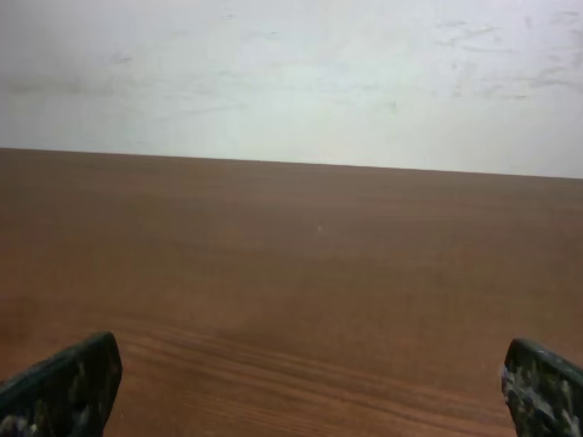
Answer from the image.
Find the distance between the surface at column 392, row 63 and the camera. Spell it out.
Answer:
Twenty-one inches
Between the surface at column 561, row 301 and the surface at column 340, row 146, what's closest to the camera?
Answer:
The surface at column 561, row 301
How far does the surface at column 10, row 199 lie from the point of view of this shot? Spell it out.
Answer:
Twenty-five inches
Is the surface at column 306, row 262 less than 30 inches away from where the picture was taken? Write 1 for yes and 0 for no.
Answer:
1
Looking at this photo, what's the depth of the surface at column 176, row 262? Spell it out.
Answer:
Seventeen inches
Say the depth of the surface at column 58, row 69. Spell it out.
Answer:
Twenty-nine inches
